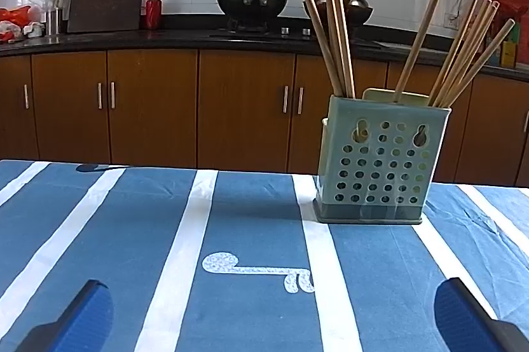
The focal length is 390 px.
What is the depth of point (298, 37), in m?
1.538
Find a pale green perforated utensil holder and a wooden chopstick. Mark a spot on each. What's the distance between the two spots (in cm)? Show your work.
Pale green perforated utensil holder: pixel (380, 147), depth ≈ 40.0 cm
Wooden chopstick: pixel (338, 87), depth ≈ 36.9 cm
Offset across the image ≈ 7.5 cm
Depth offset = 40.0 − 36.9 = 3.1 cm
Distance = √(offset across the image² + depth offset²) = √(7.5² + 3.1²) = 8.1 cm
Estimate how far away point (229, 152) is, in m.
1.588
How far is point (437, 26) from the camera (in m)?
1.951
